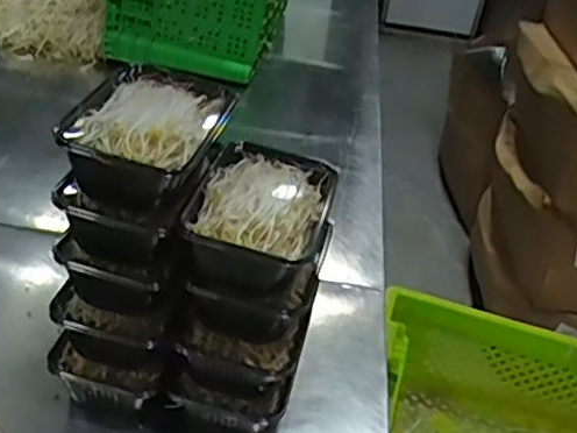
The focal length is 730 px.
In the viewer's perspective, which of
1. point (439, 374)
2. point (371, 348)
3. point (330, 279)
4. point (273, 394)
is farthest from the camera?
point (439, 374)

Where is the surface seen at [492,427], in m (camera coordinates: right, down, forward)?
(0.312, 0.323, 1.124)

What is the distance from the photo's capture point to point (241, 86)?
1494mm

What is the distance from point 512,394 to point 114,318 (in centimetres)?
68.1

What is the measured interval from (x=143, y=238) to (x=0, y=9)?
1.101 metres

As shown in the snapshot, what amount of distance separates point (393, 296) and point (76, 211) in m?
0.572

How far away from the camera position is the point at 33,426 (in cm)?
73.5

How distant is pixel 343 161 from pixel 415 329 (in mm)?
324

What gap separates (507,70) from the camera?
2165 mm

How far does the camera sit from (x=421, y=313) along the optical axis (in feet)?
3.624

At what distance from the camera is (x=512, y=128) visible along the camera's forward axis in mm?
2107

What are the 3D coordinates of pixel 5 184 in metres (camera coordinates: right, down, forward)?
(-0.471, -0.053, 1.188)

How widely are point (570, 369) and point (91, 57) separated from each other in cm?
105.3

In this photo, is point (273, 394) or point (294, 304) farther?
point (273, 394)

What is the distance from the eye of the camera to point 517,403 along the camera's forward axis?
44.49 inches

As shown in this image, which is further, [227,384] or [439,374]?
[439,374]

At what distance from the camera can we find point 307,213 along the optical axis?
67.9cm

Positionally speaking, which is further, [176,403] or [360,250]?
[360,250]

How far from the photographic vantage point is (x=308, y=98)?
1.413 metres

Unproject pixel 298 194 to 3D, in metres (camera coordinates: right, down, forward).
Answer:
(0.009, -0.020, 0.683)

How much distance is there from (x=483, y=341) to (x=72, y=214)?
2.316 ft

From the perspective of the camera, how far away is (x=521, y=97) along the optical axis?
2.100 m

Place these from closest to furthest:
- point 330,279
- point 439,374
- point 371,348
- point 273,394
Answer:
point 273,394, point 371,348, point 330,279, point 439,374
